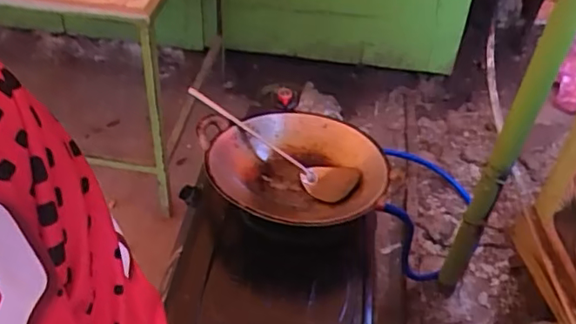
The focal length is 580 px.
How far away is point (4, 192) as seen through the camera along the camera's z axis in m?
0.219

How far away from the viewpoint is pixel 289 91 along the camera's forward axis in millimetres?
1727

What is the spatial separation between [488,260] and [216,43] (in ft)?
3.621

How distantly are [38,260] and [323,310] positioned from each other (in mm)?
741

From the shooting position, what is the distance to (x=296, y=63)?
2020 millimetres

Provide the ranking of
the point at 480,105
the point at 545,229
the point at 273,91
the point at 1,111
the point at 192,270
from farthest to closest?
the point at 480,105
the point at 273,91
the point at 545,229
the point at 192,270
the point at 1,111

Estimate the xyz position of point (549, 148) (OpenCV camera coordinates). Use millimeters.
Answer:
(885, -46, 1973)

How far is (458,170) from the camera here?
6.512ft

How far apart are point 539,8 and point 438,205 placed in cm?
84.8

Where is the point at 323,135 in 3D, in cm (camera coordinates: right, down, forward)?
(6.8, -5.1, 112.1)

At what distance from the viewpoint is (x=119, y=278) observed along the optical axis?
0.968ft

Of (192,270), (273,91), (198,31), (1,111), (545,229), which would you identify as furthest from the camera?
(198,31)

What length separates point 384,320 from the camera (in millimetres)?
1640

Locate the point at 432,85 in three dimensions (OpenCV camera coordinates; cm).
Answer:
(53.7, -28.4, 217.5)

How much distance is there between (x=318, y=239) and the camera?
1.031 metres

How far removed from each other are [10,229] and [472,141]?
2014 millimetres

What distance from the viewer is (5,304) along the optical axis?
227mm

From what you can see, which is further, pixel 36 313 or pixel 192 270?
pixel 192 270

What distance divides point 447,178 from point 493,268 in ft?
1.082

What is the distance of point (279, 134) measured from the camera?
111.3 centimetres

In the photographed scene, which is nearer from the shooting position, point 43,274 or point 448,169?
point 43,274

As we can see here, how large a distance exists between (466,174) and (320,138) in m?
1.009

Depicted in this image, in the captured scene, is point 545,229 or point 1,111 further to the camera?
point 545,229
